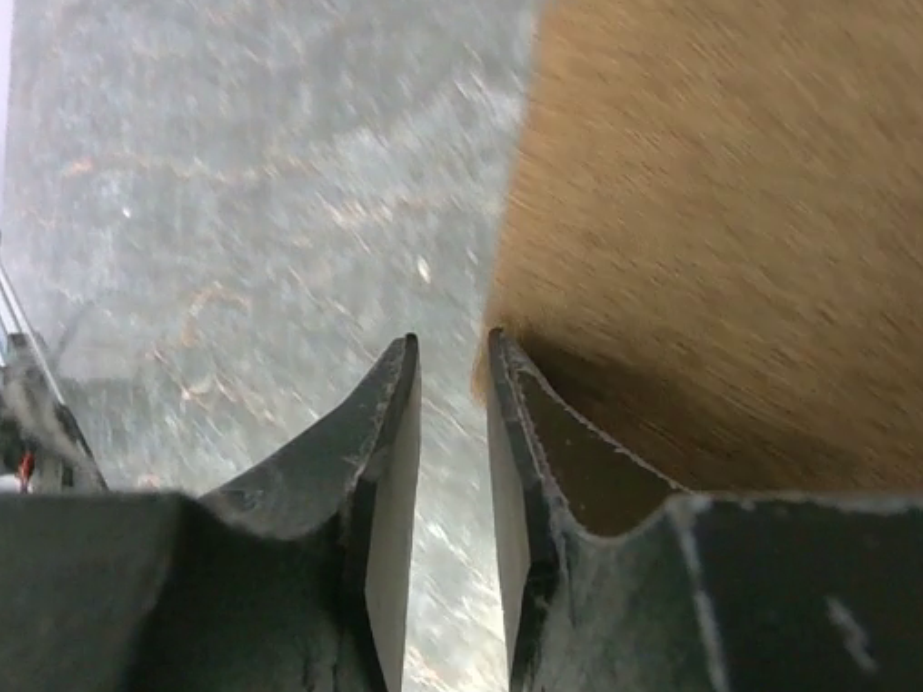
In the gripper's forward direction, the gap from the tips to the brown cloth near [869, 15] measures 2.1 cm.
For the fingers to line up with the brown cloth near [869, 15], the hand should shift 6.2 cm right.
